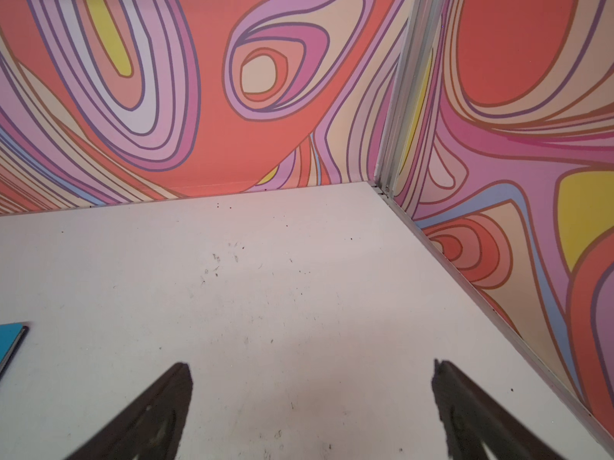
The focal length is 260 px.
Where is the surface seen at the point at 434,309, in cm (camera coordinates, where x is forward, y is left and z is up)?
(30.1, -15.1, -8.8)

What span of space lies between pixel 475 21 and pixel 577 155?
0.216m

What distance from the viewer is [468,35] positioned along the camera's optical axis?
1.141 feet

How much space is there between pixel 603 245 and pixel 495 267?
0.113 meters

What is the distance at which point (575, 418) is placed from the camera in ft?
0.727

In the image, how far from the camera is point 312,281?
0.328 metres

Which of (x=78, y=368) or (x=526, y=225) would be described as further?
(x=526, y=225)

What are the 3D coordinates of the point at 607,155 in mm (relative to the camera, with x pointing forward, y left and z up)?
(228, -273, 63)

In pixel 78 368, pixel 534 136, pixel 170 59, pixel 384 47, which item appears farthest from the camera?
pixel 384 47

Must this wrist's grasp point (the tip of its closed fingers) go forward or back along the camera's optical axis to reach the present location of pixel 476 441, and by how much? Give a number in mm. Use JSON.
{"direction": "back", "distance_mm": 18}

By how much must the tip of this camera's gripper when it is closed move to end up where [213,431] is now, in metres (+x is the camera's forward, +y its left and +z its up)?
(0.112, 0.075, -0.100)

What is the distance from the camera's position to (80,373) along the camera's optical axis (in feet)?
0.775

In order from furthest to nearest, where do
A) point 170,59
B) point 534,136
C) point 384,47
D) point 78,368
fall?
point 384,47
point 170,59
point 534,136
point 78,368

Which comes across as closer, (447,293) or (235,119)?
(447,293)

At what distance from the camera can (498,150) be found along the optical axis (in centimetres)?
32.2

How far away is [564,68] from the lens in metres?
0.251

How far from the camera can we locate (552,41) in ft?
0.846

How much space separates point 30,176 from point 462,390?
60.2 cm

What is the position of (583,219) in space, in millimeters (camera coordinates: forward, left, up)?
(247, -271, 10)

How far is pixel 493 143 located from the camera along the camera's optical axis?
1.072ft

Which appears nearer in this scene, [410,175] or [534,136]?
[534,136]

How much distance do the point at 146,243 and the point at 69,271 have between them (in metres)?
0.086

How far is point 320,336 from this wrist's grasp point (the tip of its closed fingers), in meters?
0.185

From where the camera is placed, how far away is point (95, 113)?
0.393 meters

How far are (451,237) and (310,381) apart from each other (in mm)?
311

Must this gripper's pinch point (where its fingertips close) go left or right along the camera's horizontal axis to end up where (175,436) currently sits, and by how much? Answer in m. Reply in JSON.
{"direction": "left", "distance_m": 0.043}

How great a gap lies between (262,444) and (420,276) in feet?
0.831
